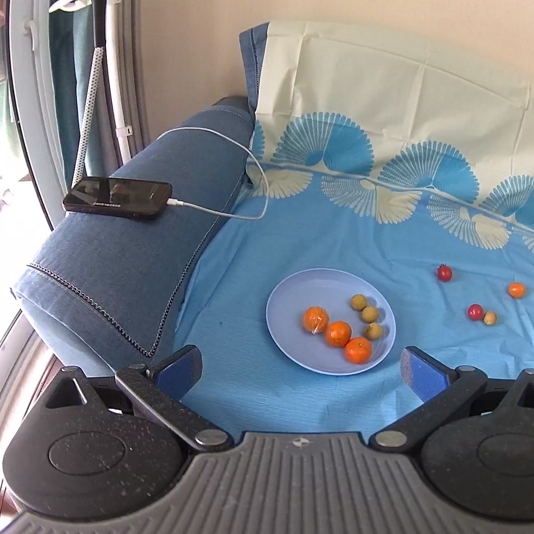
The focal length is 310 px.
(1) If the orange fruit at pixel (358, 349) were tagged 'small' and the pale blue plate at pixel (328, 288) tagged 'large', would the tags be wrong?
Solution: No.
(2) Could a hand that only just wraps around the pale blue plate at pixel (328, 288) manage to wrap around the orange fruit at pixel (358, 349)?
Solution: Yes.
